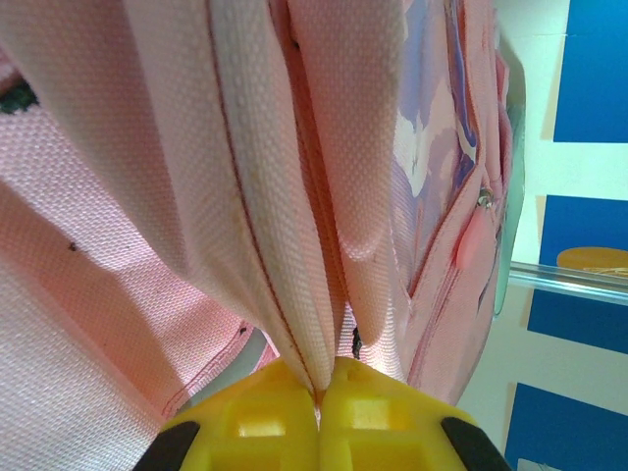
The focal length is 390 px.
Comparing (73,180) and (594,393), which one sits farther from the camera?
(594,393)

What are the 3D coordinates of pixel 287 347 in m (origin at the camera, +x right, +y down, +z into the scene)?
(-0.005, 0.022, 0.075)

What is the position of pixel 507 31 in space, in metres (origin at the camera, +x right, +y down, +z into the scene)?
(0.220, -0.231, 0.434)

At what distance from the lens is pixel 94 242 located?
8.1 cm

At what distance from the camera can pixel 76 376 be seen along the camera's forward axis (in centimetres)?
8.0

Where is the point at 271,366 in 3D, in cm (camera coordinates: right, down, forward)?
(-0.9, 2.9, 8.4)

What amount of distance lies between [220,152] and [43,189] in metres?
0.04

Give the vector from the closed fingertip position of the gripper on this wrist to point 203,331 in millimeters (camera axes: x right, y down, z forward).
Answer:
(-32, -8, 12)

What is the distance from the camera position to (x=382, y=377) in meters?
0.08

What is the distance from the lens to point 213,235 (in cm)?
7.0

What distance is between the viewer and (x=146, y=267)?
0.09m

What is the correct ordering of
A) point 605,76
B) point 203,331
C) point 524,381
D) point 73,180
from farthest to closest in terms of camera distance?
point 524,381 > point 605,76 > point 203,331 > point 73,180

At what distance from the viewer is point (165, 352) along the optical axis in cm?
9.9

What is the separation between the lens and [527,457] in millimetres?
695

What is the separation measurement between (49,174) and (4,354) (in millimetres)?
35

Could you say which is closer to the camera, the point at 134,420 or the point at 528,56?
the point at 134,420

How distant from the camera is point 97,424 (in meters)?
0.09

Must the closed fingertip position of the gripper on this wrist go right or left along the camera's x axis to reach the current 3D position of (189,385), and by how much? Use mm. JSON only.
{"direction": "left", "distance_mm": 36}

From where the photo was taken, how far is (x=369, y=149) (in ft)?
0.25

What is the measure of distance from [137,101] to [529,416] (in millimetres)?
872

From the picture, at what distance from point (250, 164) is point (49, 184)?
0.04 m

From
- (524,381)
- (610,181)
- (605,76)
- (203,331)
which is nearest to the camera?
(203,331)

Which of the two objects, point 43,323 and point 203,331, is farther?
point 203,331

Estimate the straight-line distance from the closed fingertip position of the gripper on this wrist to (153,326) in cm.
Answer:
4.3

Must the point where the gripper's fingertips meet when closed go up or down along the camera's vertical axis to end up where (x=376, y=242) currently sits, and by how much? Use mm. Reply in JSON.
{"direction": "up", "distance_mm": 33}

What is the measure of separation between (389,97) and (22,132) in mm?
65
